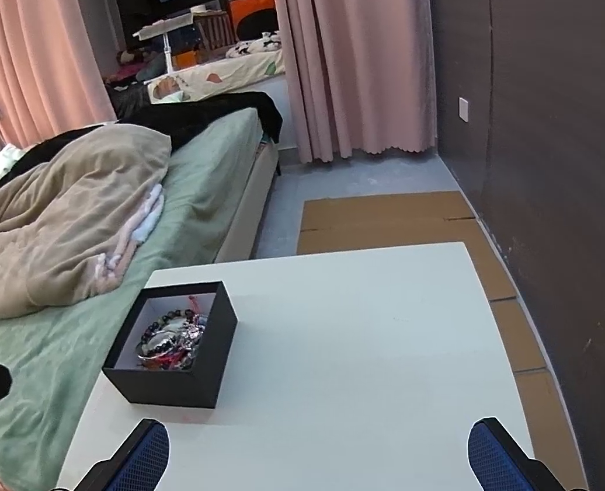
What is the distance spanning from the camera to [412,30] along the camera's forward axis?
1.363 metres

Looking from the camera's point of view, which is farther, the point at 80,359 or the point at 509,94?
the point at 509,94

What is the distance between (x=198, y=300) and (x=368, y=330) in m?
0.184

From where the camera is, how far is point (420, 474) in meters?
0.217

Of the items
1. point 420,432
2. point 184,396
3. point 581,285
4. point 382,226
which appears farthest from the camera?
point 382,226

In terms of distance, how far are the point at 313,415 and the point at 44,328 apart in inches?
18.15

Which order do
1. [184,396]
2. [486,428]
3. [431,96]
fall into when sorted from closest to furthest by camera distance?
[486,428] → [184,396] → [431,96]

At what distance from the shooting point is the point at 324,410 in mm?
284

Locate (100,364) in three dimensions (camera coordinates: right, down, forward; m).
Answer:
(-0.257, 0.136, 0.384)

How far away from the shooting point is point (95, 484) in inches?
2.40

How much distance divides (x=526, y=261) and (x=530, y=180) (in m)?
0.233

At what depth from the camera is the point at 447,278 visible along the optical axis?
1.275 ft

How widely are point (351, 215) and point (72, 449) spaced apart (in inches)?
49.68

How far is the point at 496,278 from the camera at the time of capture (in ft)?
3.254

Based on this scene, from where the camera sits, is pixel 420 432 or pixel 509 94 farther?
pixel 509 94

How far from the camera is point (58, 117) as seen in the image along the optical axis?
5.646 feet

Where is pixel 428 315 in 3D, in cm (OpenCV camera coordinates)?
(13.0, 6.9, 34.9)

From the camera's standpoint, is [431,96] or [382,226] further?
[431,96]

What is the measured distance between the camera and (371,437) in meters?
0.253

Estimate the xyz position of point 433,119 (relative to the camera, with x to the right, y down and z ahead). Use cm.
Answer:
(64.5, -66.7, 167.5)

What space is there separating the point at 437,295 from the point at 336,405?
16.8 cm

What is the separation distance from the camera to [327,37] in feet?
4.730

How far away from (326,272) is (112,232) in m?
0.429
